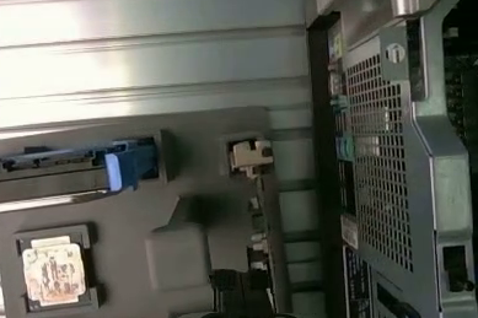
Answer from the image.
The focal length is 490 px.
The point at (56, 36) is 0.0 centimetres above the work surface.
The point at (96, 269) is 0.0 centimetres above the work surface.
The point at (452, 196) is 15.5 centimetres above the work surface.
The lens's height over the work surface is 36.3 centimetres.
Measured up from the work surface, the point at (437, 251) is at 15.4 centimetres.
